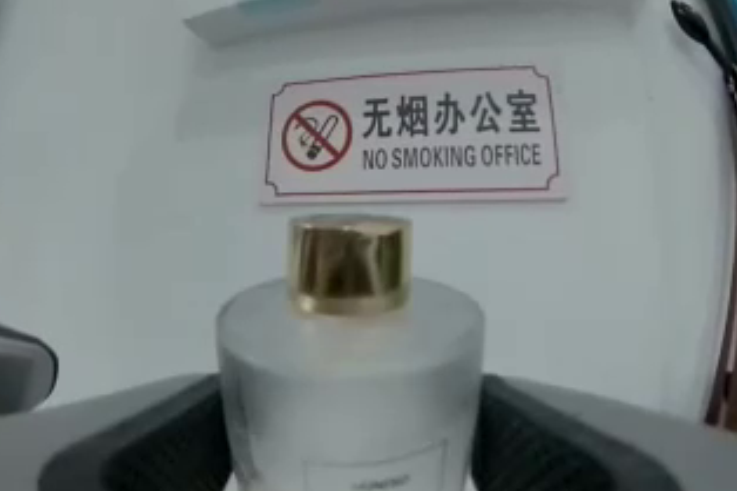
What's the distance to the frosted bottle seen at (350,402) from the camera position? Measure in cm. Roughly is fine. 5
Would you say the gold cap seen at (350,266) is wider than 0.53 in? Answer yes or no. yes
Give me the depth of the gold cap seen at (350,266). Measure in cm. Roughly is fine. 7
